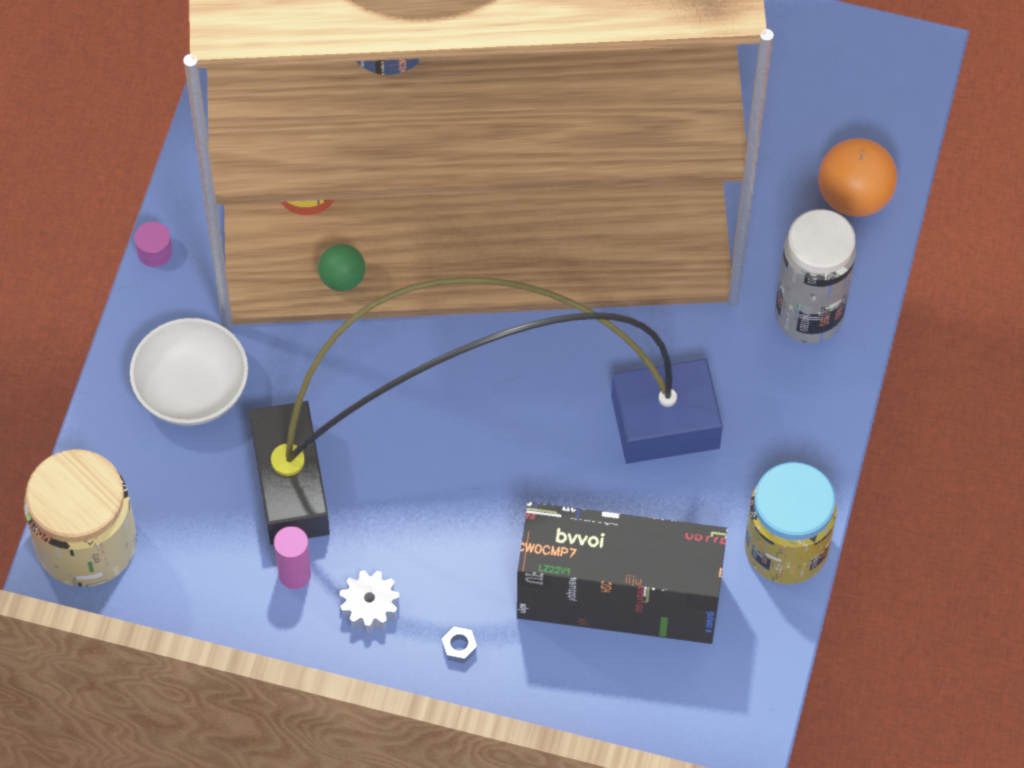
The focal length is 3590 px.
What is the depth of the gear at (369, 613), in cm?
308.6
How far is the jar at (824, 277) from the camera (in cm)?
308.4
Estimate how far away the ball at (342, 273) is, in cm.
320.8
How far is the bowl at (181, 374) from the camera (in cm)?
315.7
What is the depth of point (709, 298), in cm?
321.6
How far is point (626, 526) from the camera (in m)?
3.01
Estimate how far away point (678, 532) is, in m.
3.01
